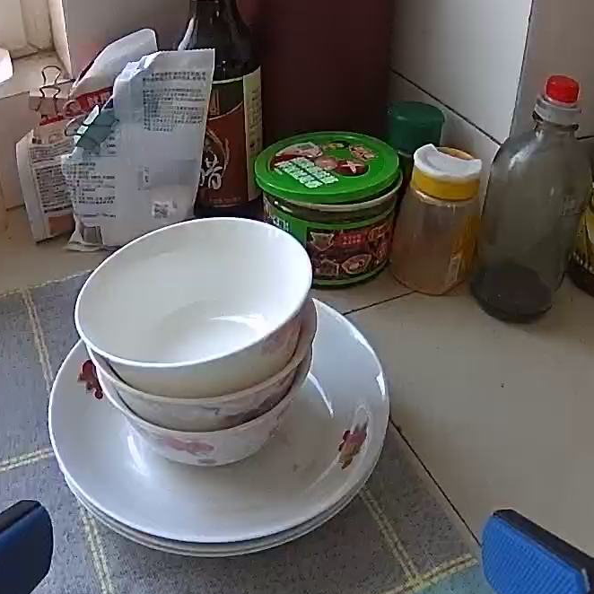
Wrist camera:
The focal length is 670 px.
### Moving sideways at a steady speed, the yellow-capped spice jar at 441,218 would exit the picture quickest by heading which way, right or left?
Right.

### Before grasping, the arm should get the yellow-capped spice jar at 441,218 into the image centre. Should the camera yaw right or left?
Right.

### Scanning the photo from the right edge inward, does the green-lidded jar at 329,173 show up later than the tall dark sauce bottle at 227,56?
No.

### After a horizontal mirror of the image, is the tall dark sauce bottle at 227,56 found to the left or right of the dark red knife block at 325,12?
Right.

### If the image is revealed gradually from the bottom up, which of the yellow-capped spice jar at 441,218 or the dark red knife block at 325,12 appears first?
The yellow-capped spice jar.

